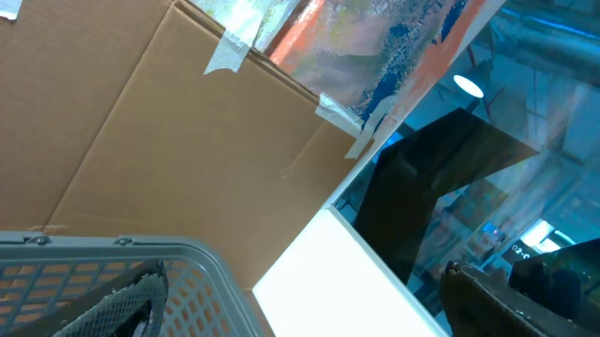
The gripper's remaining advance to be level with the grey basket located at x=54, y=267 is 0.22 meters.
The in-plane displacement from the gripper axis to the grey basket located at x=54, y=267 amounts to 0.32 meters left and 0.21 meters down.
